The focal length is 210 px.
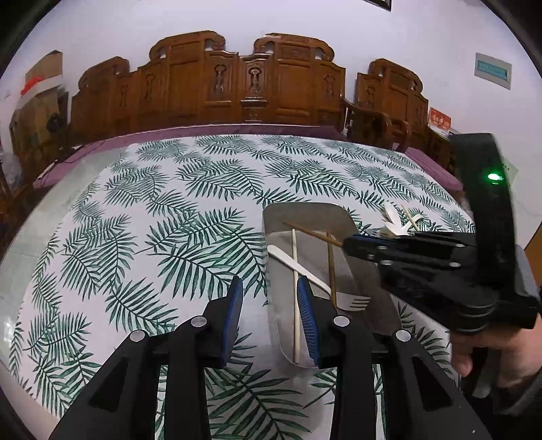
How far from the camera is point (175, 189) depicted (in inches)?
15.24

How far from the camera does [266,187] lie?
1.355ft

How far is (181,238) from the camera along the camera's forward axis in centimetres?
29.4

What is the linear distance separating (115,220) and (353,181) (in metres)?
0.524

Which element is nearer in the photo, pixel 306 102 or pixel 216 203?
pixel 216 203

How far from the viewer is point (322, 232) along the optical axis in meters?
0.321

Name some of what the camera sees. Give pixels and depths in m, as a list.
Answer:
- pale chopstick (294, 257): 0.278 m

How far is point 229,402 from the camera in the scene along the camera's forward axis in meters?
0.145

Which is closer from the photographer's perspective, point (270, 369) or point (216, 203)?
point (270, 369)

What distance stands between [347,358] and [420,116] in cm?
190.7

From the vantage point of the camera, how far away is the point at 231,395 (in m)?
0.151

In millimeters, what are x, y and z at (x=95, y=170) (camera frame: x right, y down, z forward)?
(-551, -190, 463)

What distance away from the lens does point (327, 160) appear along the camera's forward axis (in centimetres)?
54.5

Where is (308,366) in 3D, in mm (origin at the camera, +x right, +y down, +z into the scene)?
(38, 139, 177)

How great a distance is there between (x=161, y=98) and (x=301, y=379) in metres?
1.516

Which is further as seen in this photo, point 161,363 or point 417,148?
point 417,148

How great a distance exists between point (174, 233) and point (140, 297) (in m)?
0.118

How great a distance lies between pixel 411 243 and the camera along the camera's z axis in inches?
6.32
